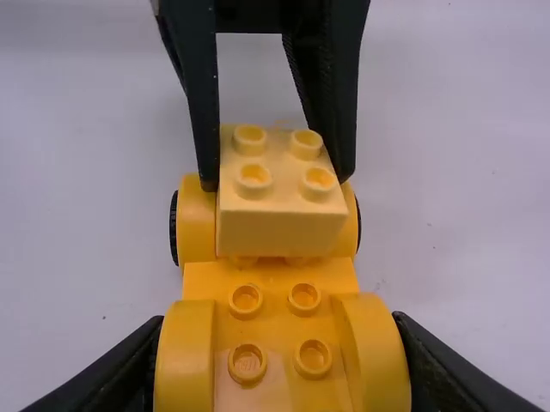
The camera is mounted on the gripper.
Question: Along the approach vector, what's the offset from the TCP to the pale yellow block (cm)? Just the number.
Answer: 0.7

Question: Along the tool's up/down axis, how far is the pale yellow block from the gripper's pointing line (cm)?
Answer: 3.8 up

